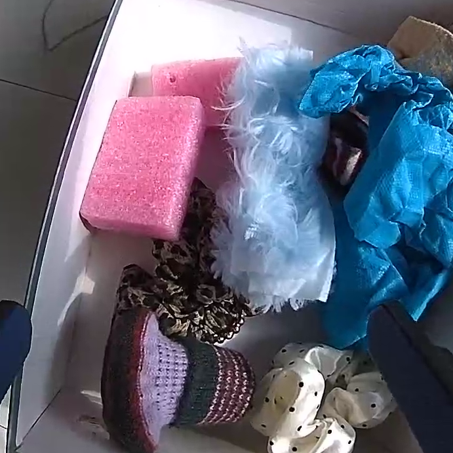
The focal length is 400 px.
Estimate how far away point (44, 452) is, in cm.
13.1
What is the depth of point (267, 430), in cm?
16.8
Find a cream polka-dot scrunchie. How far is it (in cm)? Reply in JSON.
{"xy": [315, 394], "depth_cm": 16.6}
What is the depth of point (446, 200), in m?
0.163
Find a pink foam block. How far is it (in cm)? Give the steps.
Location: (137, 190)
Edge pixels: (127, 233), (160, 96)
Size in the image = sqrt((160 - 127)^2 + (233 - 96)^2) = 141 px
Actual size ≈ 7.1 cm
Distance = focal length * actual size / size in the image = 400 * 7.1 / 141 = 20.1 cm
